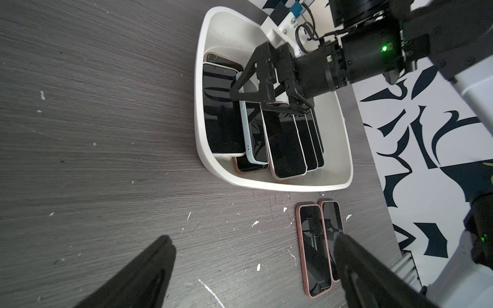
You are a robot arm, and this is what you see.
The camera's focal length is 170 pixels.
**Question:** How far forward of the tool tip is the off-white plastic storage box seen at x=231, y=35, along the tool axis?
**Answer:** Close to 30.4 cm.

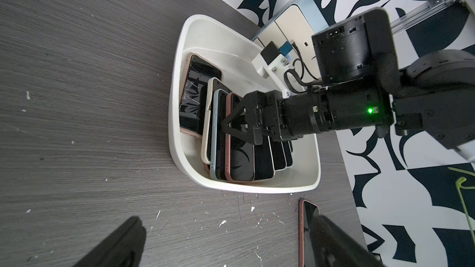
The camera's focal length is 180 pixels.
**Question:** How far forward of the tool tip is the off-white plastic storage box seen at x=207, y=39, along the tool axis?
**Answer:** Close to 33.1 cm.

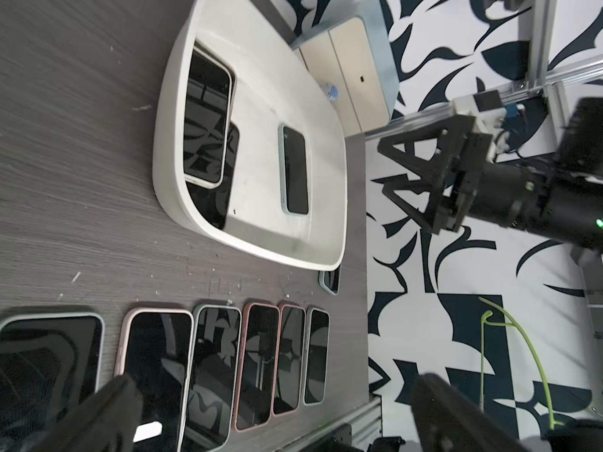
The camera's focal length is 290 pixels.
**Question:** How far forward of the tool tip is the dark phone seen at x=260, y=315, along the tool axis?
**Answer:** Close to 26.2 cm.

